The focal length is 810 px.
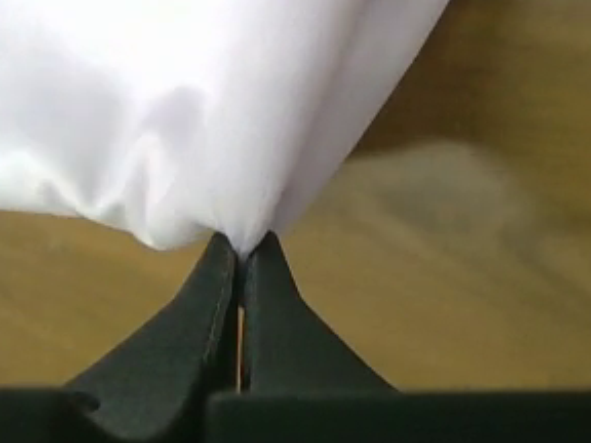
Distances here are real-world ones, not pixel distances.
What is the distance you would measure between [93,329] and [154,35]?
13.0cm

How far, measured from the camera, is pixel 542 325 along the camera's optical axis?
7.50 inches

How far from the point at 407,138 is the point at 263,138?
5.0cm

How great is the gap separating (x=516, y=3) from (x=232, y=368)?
0.361 ft

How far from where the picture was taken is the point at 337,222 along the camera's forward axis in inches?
8.29

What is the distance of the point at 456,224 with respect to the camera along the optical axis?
0.633ft

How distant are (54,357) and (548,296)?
0.606 ft

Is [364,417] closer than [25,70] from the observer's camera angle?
Yes

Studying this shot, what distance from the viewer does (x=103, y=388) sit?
8.0 cm

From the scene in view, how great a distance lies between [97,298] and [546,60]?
0.553 feet

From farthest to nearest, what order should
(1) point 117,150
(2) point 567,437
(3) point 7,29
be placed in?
(3) point 7,29 → (1) point 117,150 → (2) point 567,437

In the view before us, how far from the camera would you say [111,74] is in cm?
18.7

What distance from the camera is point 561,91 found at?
0.17m

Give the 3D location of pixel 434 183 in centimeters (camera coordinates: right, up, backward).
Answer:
(3.3, 0.9, -19.2)

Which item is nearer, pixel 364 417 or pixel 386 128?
pixel 364 417

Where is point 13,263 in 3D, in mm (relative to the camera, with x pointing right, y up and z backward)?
(-102, -15, -291)

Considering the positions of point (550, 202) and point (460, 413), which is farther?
point (550, 202)

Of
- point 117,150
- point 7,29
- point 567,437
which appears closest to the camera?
point 567,437

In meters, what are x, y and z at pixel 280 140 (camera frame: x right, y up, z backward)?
(-0.003, 0.016, -0.153)

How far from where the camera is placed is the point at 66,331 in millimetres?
287

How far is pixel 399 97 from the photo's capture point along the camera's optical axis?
18.9cm

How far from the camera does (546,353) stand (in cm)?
19.2
